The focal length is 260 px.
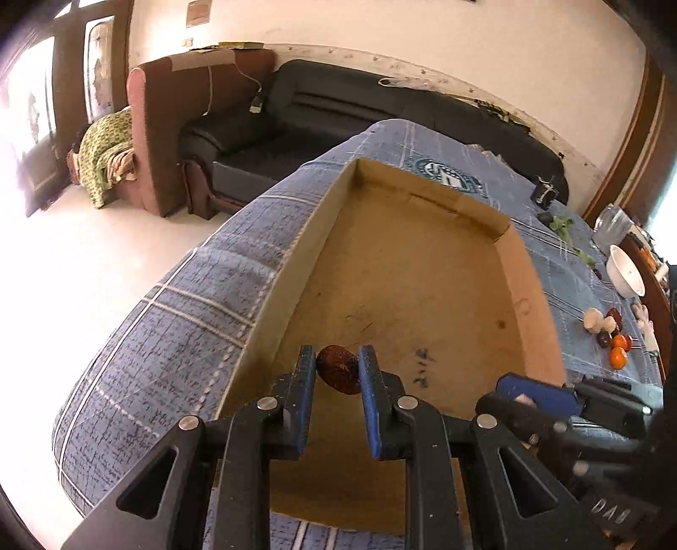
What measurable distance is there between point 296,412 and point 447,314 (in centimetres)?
15.1

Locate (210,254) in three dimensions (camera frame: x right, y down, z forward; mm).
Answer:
(-95, -22, 177)

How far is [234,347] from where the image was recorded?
138 mm

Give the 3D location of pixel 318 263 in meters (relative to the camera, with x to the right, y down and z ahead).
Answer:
(-0.014, -0.016, 0.197)

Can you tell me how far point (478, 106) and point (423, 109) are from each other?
0.345m

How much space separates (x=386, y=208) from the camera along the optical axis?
267 mm

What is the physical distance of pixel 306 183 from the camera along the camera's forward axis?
0.875 ft

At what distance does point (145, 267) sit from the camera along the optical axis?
104.6 centimetres

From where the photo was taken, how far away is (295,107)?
4.016 feet

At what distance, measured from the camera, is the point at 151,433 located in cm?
9.3

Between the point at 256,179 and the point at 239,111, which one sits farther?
the point at 239,111

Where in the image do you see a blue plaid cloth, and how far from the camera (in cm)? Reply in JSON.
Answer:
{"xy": [178, 330], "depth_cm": 13.4}

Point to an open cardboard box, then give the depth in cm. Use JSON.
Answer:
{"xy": [296, 271], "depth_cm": 16.1}

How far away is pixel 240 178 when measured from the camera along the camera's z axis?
40.61 inches

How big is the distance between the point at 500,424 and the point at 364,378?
53 millimetres

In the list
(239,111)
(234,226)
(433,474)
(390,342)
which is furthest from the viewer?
(239,111)

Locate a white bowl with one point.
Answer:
(625, 276)

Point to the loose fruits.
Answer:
(614, 343)

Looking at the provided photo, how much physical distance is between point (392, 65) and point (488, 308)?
1.612 m

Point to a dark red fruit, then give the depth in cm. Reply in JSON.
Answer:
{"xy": [339, 369], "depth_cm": 11.9}

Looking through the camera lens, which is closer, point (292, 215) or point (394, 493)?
point (394, 493)

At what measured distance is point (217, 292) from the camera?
157 mm
